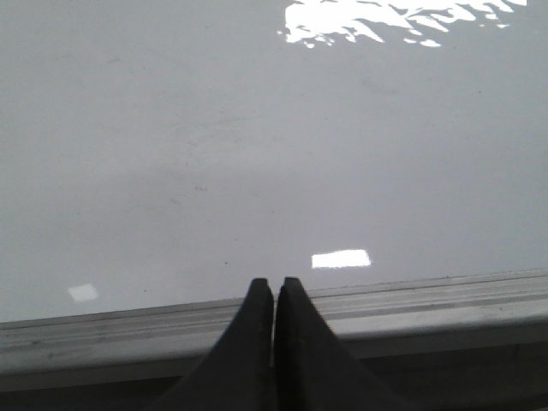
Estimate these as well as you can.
The estimated depth of point <329, 76> from the camera is 7 inches.
The camera is separated from point <378, 124> by 7 inches.
In camera coordinates, point <341, 283> has a depth of 7 inches.
The segment joining point <341, 283> and point <290, 68> has a length of 4 inches.
The estimated depth of point <330, 17> from the camera is 8 inches.
The distance from the camera to point <24, 73> is 7 inches.
